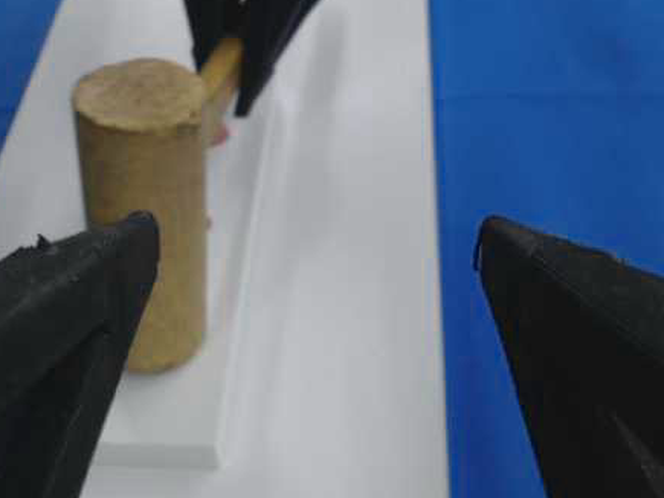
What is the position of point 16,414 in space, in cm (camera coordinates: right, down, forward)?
(-4.4, 2.3, 13.4)

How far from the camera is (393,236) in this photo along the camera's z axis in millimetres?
447

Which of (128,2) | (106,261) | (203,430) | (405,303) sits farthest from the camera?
(128,2)

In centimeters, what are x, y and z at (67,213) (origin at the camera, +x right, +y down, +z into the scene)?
(-12.7, -1.7, 46.5)

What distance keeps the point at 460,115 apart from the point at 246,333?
0.174m

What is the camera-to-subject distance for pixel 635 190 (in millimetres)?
466

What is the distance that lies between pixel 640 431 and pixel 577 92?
0.436m

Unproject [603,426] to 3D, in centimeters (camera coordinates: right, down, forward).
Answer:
(3.7, 2.4, 13.3)

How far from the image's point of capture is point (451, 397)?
394 mm

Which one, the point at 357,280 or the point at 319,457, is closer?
the point at 319,457

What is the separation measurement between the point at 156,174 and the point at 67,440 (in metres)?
0.196

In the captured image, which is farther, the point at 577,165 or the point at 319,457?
the point at 577,165

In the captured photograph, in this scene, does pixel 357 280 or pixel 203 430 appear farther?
pixel 357 280

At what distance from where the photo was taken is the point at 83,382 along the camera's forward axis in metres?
0.138

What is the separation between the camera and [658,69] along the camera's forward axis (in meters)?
0.524

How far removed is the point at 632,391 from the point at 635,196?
38.0 centimetres

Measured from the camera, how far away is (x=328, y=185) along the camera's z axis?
1.544 ft

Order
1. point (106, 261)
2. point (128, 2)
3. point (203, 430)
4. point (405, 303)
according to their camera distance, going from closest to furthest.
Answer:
point (106, 261)
point (203, 430)
point (405, 303)
point (128, 2)

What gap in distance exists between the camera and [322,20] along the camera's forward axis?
560mm

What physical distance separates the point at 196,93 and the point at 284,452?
144 mm

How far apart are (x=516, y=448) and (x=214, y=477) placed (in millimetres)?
116

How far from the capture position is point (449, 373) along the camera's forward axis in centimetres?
40.1

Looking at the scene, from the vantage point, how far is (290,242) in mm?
448
